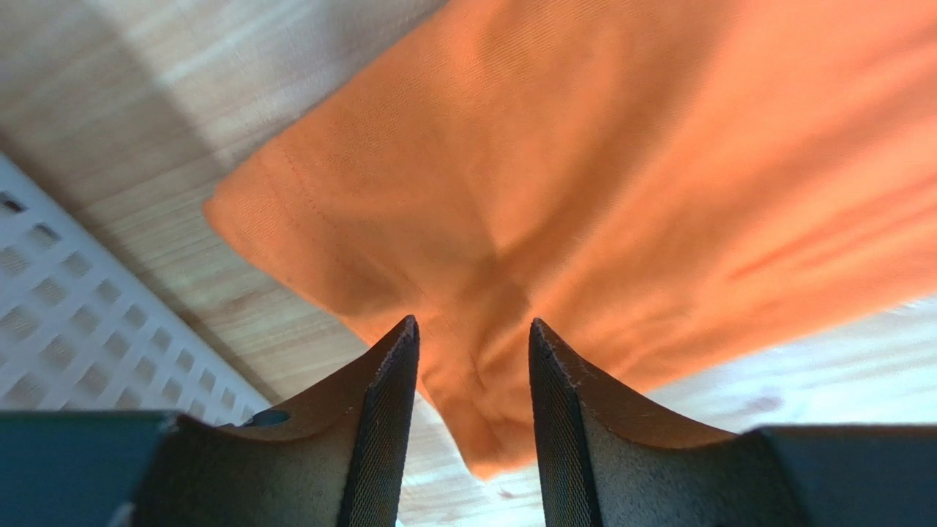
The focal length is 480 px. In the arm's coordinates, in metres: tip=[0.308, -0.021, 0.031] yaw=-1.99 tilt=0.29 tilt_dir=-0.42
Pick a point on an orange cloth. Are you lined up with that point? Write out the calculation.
Orange cloth: at (632, 169)
Spot straight below the gripper: (473, 291)
Gap right in the picture ~ 0.046 m
Gap up in the picture ~ 0.046 m
Picture right, in the arm's axes = (cos(yaw), sin(yaw)) = (cos(-1.99), sin(-1.99)) = (-0.407, -0.913)
Picture up, in the arm's axes = (-sin(yaw), cos(yaw)) = (0.913, -0.407)
Move = gap right * picture right + gap up * picture up = 0.046 * (-0.407, -0.913) + 0.046 * (0.913, -0.407) = (0.023, -0.061) m
New position = tip + move = (0.308, -0.021) + (0.023, -0.061) = (0.331, -0.082) m
Length of the move = sqrt(0.023**2 + (-0.061)**2) = 0.065 m
Lined up (within 0.02 m)? 0.065 >= 0.02, so no
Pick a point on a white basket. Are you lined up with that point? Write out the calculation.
White basket: at (102, 350)
Spot straight below the gripper: (473, 291)
Gap right in the picture ~ -0.097 m
Gap up in the picture ~ 0.011 m (measured parallel to the ground, though from here the point appears below the landing spot)
Picture right, in the arm's axes = (cos(yaw), sin(yaw)) = (cos(-1.99), sin(-1.99)) = (-0.407, -0.913)
Picture up, in the arm's axes = (-sin(yaw), cos(yaw)) = (0.913, -0.407)
Move = gap right * picture right + gap up * picture up = -0.097 * (-0.407, -0.913) + 0.011 * (0.913, -0.407) = (0.050, 0.084) m
New position = tip + move = (0.308, -0.021) + (0.050, 0.084) = (0.358, 0.063) m
Length of the move = sqrt(0.050**2 + 0.084**2) = 0.098 m
Lined up (within 0.02 m)? 0.098 >= 0.02, so no
